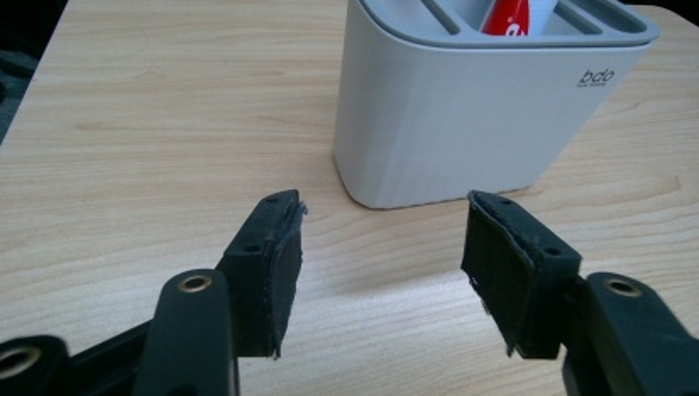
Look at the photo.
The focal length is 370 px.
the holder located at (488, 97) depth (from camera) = 17 centimetres
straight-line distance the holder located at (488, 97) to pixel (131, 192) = 20 centimetres
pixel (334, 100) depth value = 30 centimetres
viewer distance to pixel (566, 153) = 30 centimetres
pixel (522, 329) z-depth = 7 centimetres
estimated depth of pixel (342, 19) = 39 centimetres
